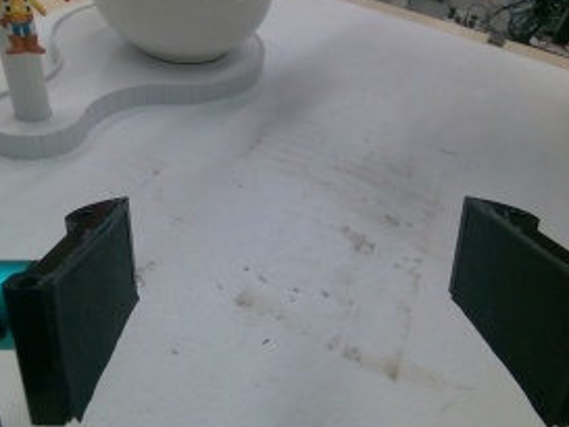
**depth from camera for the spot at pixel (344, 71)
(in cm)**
41.4 cm

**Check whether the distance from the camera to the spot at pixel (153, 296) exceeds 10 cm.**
yes

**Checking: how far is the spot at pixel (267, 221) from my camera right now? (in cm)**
24.4 cm

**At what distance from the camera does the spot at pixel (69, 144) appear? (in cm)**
25.6 cm

